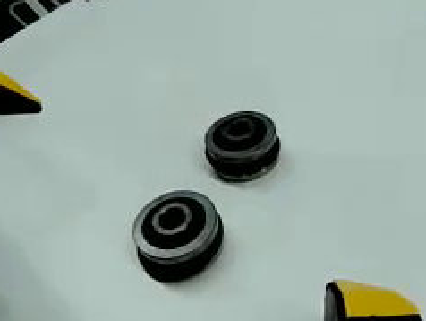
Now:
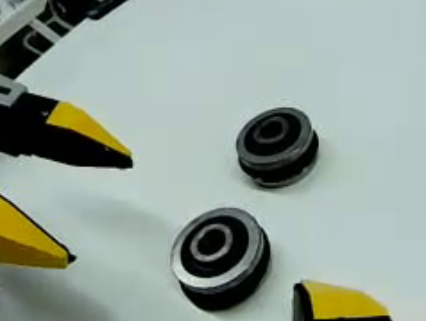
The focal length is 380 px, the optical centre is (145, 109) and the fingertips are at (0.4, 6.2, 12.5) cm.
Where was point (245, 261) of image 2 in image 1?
[199, 239]
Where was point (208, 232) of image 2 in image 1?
[170, 209]
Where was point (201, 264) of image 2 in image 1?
[160, 236]
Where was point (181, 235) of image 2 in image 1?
[145, 209]
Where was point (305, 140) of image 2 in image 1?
[268, 143]
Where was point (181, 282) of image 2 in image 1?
[139, 250]
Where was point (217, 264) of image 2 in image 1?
[175, 238]
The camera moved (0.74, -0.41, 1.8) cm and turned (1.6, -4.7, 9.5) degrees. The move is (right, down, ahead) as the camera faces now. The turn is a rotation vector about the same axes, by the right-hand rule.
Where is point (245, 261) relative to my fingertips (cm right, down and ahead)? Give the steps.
In image 1: (199, 239)
Lens distortion: too large to triangulate
Estimated depth ~ 13.7 cm
Right of the camera ~ 3.9 cm
Down from the camera ~ 5.9 cm
Offset = (right, down, depth) - fingertips = (3.9, 5.9, 13.7) - (0.4, 6.2, 12.5) = (3.5, -0.3, 1.2) cm
Between the fingers? maybe
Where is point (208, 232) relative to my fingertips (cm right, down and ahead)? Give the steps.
In image 1: (170, 209)
Lens distortion: too large to triangulate
Estimated depth ~ 15.7 cm
Right of the camera ~ 2.8 cm
Down from the camera ~ 5.3 cm
Offset = (right, down, depth) - fingertips = (2.8, 5.3, 15.7) - (0.4, 6.2, 12.5) = (2.4, -0.9, 3.2) cm
Between the fingers? no
